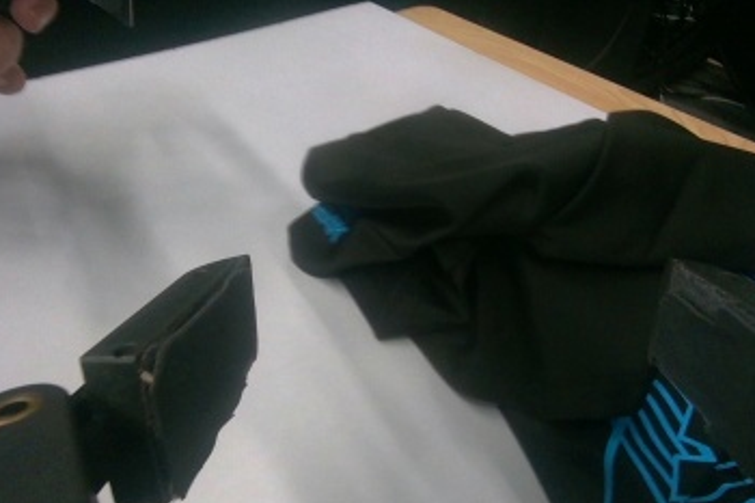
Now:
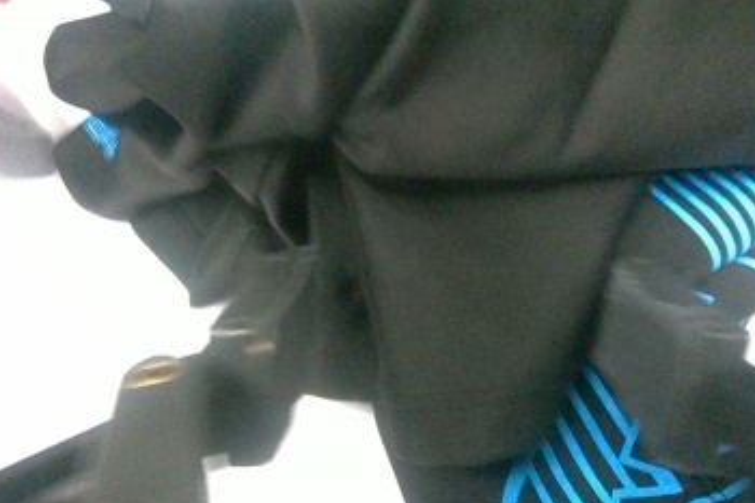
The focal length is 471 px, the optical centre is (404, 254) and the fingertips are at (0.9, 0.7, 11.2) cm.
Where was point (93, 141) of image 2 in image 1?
[317, 222]
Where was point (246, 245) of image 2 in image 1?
[421, 299]
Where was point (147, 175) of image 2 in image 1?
[371, 248]
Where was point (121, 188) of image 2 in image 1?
[343, 255]
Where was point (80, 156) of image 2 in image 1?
[308, 232]
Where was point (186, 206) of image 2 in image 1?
[378, 271]
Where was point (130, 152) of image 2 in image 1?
[363, 233]
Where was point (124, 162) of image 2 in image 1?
[352, 239]
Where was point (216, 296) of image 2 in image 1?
[397, 333]
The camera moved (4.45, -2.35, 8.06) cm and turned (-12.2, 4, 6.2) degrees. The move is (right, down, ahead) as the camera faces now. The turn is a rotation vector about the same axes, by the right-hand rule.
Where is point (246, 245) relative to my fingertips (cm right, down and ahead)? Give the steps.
Match in image 1: (421, 299)
Lens distortion: small
Corrected for the turn = (421, 299) rotated by (12.2, -4, -6.2) degrees = (387, 198)
Parallax in x = 387 - 246 = 141 px
Pixels from centre = 387 - 404 = -17 px
Depth = (focal length * move right - pixels from centre * move ahead) / parallax = (471 * 4.45 - (-17) * 8.06) / 141 = (2095.95 - (-137.02)) / 141 = 2232.97 / 141 = 15.8 cm
Right of the camera = (x - centre x) * depth / focal length = (246 - 404) * 15.8 / 471 = -5.3 cm
Down from the camera = (y - centre y) * depth / focal length = (245 - 254) * 15.8 / 471 = -0.3 cm
Offset = (right, down, depth) - fingertips = (-5.3, -0.3, 15.8) - (0.9, 0.7, 11.2) = (-6.2, -1.0, 4.6) cm
Between the fingers? no
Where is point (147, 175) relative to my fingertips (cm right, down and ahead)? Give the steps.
Match in image 1: (371, 248)
Lens distortion: small
Corrected for the turn = (371, 248) rotated by (12.2, -4, -6.2) degrees = (330, 151)
Parallax in x = 330 - 147 = 183 px
Pixels from centre = 330 - 404 = -74 px
Depth = (focal length * move right - pixels from centre * move ahead) / parallax = (471 * 4.45 - (-74) * 8.06) / 183 = (2095.95 - (-596.44)) / 183 = 2692.39 / 183 = 14.7 cm
Right of the camera = (x - centre x) * depth / focal length = (147 - 404) * 14.7 / 471 = -8.0 cm
Down from the camera = (y - centre y) * depth / focal length = (175 - 254) * 14.7 / 471 = -2.5 cm
Offset = (right, down, depth) - fingertips = (-8.0, -2.5, 14.7) - (0.9, 0.7, 11.2) = (-8.9, -3.2, 3.5) cm
Between the fingers? no
